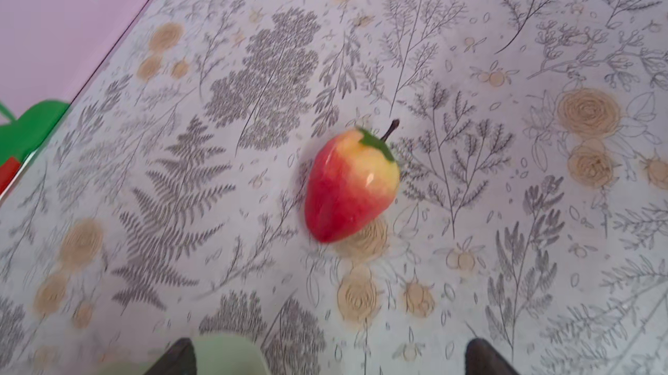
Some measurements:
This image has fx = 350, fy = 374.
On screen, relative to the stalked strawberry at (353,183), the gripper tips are lower.
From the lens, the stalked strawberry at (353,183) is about 0.22 m away.
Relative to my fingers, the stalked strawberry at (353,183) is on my right.
